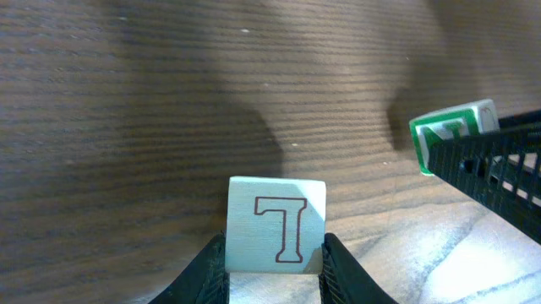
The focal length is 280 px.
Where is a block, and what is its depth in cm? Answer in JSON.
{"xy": [275, 233], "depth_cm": 8.5}
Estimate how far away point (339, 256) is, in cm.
7.5
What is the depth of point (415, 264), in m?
0.164
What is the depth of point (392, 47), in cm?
16.7
